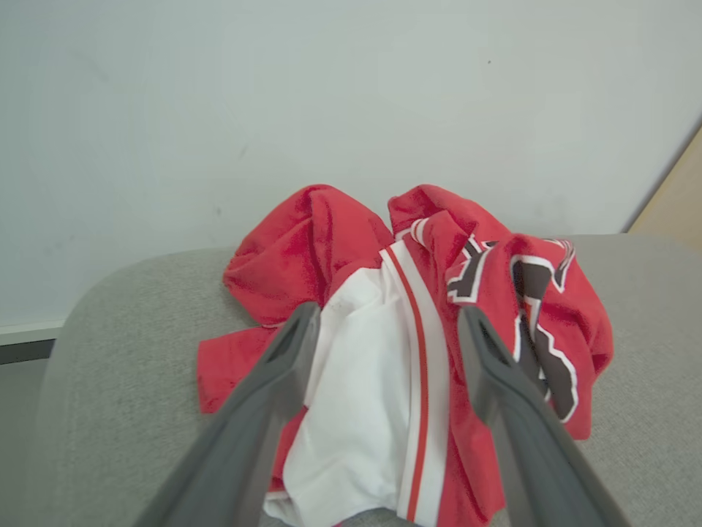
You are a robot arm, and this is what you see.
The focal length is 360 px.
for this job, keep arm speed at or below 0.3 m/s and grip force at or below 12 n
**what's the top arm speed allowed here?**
0.3 m/s

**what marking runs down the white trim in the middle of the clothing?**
a thin red stripe runs lengthwise along it.

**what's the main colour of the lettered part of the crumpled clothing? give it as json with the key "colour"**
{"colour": "red"}

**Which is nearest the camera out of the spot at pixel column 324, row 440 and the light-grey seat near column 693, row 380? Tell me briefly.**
The spot at pixel column 324, row 440 is nearer.

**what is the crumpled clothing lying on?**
it's lying on a grey fabric-covered surface that looks like a seat, next to a pale wall.

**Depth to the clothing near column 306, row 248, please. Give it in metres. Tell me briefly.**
0.242 m or so.

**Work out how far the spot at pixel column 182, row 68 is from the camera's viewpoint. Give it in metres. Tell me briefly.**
Looks like 0.441 m.

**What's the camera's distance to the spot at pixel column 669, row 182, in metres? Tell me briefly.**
0.883 m.

